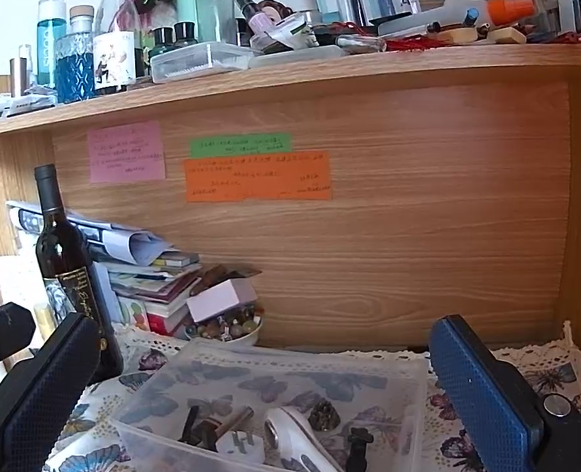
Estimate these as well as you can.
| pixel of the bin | [410, 403] |
